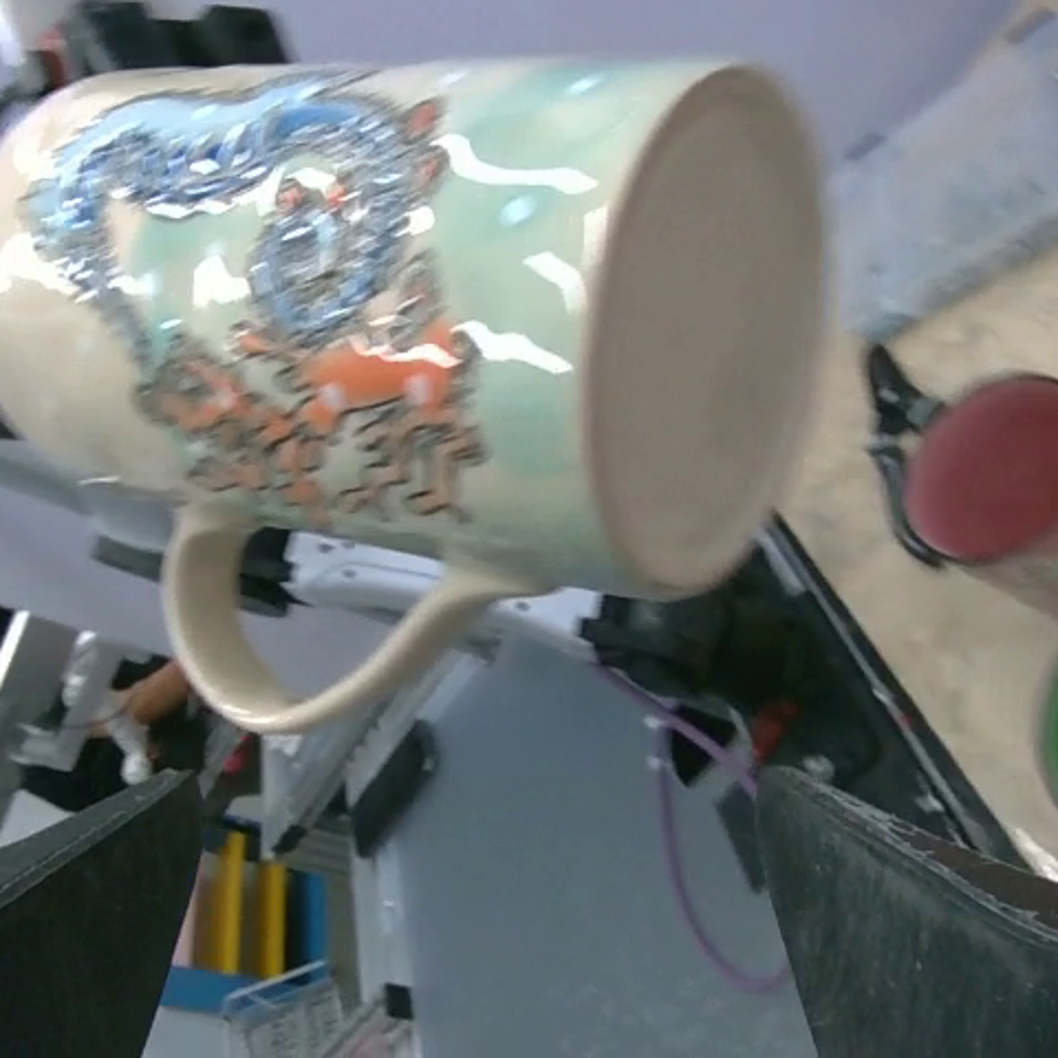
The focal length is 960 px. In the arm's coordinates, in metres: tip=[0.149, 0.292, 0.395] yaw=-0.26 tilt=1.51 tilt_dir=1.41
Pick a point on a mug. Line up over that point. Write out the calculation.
Mug: at (395, 307)
Where the gripper would land: right of the image
Error right in the image ≈ 0.041 m, after correcting for the viewing angle (in raw pixels, the point is left of the landing spot)
Error up in the image ≈ 0.041 m
Image right, in the arm's axes = (cos(yaw), sin(yaw)) = (cos(-0.26), sin(-0.26)) = (0.966, -0.257)
Image up, in the arm's axes = (-sin(yaw), cos(yaw)) = (0.257, 0.966)
Move = error right × image right + error up × image up = 0.041 × (0.966, -0.257) + 0.041 × (0.257, 0.966) = (0.050, 0.029) m
New position = tip + move = (0.149, 0.292) + (0.050, 0.029) = (0.199, 0.321) m
Length of the move = √(0.050² + 0.029²) = 0.058 m
Lined up already (within 0.02 m)? 0.058 ≥ 0.02, so no
